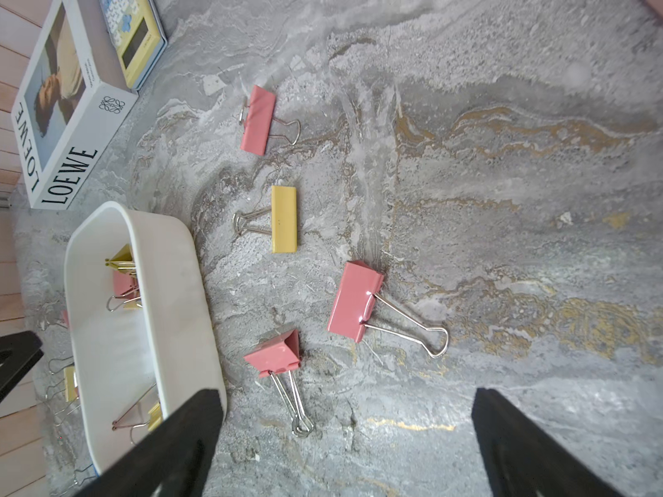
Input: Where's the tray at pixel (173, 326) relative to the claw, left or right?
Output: left
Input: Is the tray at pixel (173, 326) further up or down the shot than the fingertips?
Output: up
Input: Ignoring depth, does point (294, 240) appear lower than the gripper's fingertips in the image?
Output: no
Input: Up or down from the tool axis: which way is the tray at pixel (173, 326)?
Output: down
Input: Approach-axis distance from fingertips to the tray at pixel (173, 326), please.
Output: 129 millimetres
